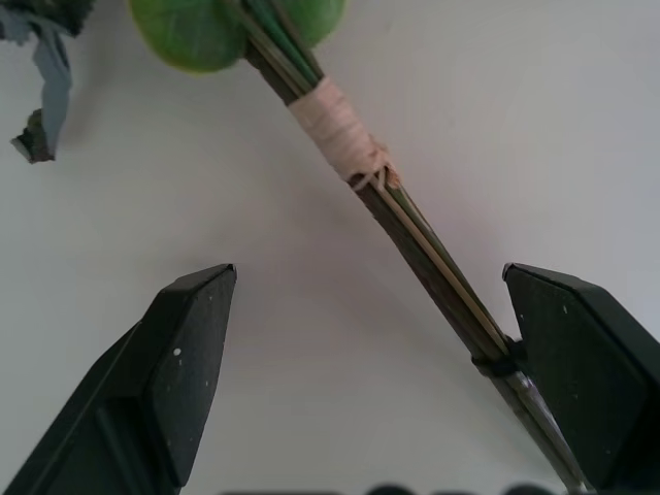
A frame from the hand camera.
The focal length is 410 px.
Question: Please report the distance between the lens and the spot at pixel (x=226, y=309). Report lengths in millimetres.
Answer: 96 mm

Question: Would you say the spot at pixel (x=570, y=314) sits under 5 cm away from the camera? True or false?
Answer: false

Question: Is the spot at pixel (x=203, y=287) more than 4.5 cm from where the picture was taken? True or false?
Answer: true

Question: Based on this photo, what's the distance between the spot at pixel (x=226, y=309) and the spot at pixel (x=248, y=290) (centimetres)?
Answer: 1.4 cm

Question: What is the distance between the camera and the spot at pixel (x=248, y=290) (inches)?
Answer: 4.3 in

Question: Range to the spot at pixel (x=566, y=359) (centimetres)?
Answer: 7.7 cm

